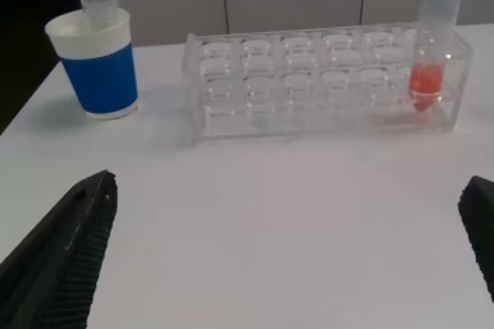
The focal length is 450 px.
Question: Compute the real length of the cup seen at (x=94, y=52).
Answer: Somewhere around 3.8 inches.

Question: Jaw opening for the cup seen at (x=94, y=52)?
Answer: 2.5 inches wide.

